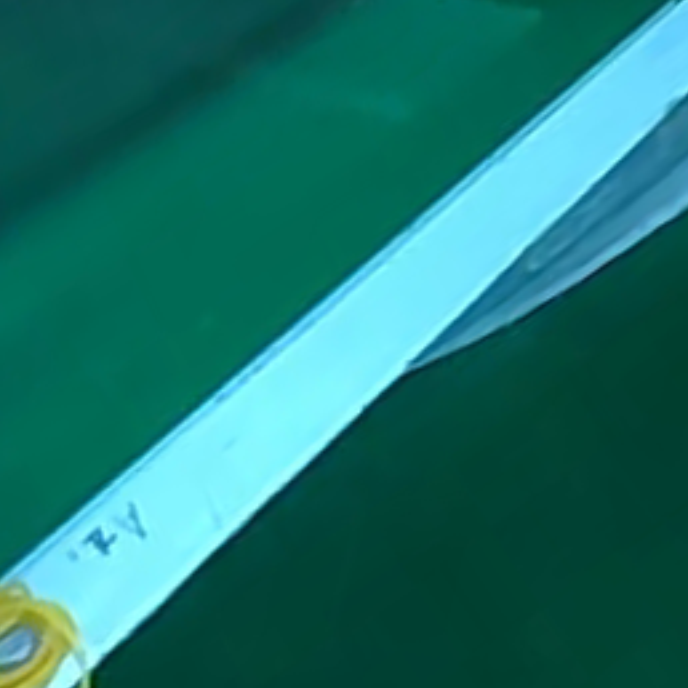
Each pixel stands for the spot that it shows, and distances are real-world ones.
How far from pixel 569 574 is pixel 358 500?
0.217 feet

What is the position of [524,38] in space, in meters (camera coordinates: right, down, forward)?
(0.098, -0.166, 0.926)

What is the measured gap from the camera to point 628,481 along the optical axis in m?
0.51

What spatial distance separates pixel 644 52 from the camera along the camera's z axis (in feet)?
2.35

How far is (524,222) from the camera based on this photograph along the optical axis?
2.039 ft

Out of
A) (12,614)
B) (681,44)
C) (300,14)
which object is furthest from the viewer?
(300,14)

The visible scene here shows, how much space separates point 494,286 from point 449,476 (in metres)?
0.10

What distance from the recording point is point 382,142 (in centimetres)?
102.1

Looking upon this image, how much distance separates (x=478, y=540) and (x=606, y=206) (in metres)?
0.18

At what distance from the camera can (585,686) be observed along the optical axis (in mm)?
457

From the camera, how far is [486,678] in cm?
45.9

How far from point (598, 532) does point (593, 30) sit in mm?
456

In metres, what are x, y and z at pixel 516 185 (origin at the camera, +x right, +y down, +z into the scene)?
(0.065, -0.060, 0.645)

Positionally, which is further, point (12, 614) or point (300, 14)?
point (300, 14)

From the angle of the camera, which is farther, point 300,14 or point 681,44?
point 300,14

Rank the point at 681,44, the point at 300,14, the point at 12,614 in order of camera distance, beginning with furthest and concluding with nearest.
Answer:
the point at 300,14, the point at 681,44, the point at 12,614

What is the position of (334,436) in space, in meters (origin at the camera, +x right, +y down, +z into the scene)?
(-0.003, 0.028, 0.522)

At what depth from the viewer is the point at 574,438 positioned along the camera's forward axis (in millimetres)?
520

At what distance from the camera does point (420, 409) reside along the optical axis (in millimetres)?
532

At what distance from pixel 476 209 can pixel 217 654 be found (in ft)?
0.75

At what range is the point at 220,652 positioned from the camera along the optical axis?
1.521 feet

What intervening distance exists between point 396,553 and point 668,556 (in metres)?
0.08
